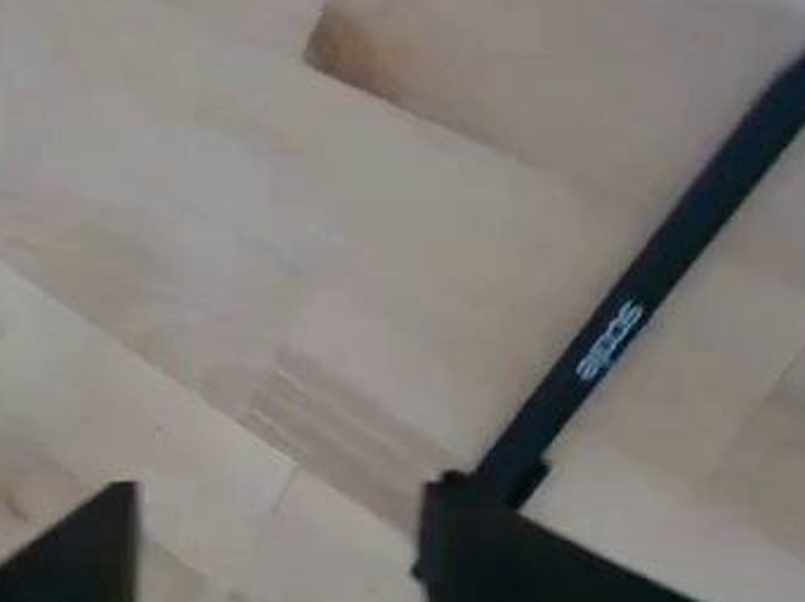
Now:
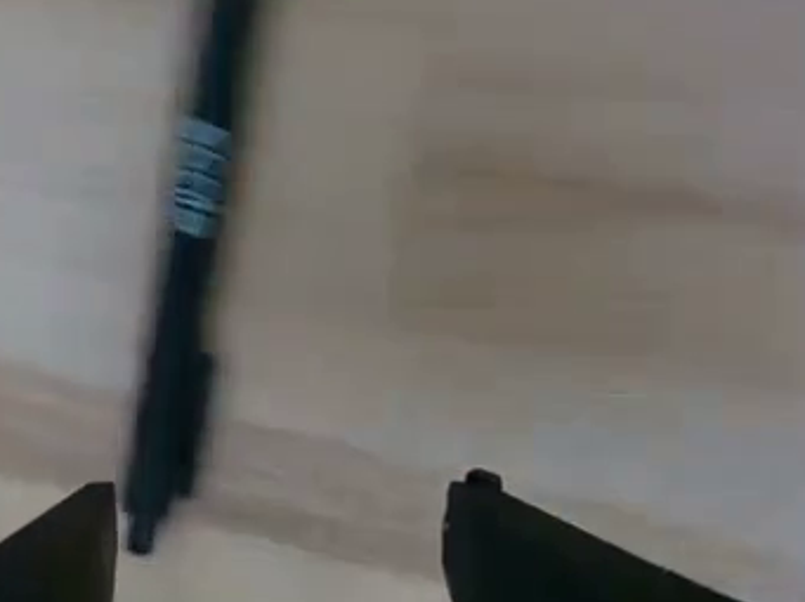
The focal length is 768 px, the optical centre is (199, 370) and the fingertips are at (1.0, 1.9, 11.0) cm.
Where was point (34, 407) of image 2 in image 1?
[374, 441]
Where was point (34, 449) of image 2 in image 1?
[357, 471]
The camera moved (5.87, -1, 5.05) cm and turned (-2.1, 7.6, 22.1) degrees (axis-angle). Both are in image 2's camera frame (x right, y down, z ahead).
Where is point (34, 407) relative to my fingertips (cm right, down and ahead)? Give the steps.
Match in image 1: (374, 441)
Lens distortion: small
With the camera's turn undone = (374, 441) rotated by (2.1, -7.6, -22.1) degrees = (280, 362)
Shift in x = 280 - 34 = 246 px
Pixels from centre = 280 - 199 = 81 px
Depth = (focal length * move right - pixels from centre * move ahead) / shift = (768 * 5.87 - 81 * 5.05) / 246 = (4508.16 - 409.05) / 246 = 4099.11 / 246 = 16.7 cm
Right of the camera = (x - centre x) * depth / focal length = (34 - 199) * 16.7 / 768 = -3.6 cm
Down from the camera = (y - centre y) * depth / focal length = (407 - 370) * 16.7 / 768 = 0.8 cm
Offset = (right, down, depth) - fingertips = (-3.6, 0.8, 16.7) - (1.0, 1.9, 11.0) = (-4.6, -1.1, 5.7) cm
Would closing now pinch that exact spot? no
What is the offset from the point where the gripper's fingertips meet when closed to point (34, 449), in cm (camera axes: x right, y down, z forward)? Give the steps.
Match in image 1: (357, 471)
Lens distortion: small
With the camera's turn undone = (357, 471) rotated by (2.1, -7.6, -22.1) degrees = (275, 395)
Shift in x = 275 - 34 = 241 px
Pixels from centre = 275 - 199 = 76 px
Depth = (focal length * move right - pixels from centre * move ahead) / shift = (768 * 5.87 - 76 * 5.05) / 241 = (4508.16 - 383.8) / 241 = 4124.36 / 241 = 17.1 cm
Right of the camera = (x - centre x) * depth / focal length = (34 - 199) * 17.1 / 768 = -3.7 cm
Down from the camera = (y - centre y) * depth / focal length = (449 - 370) * 17.1 / 768 = 1.8 cm
Offset = (right, down, depth) - fingertips = (-3.7, 1.8, 17.1) - (1.0, 1.9, 11.0) = (-4.7, -0.1, 6.1) cm
Would closing now pinch that exact spot? no
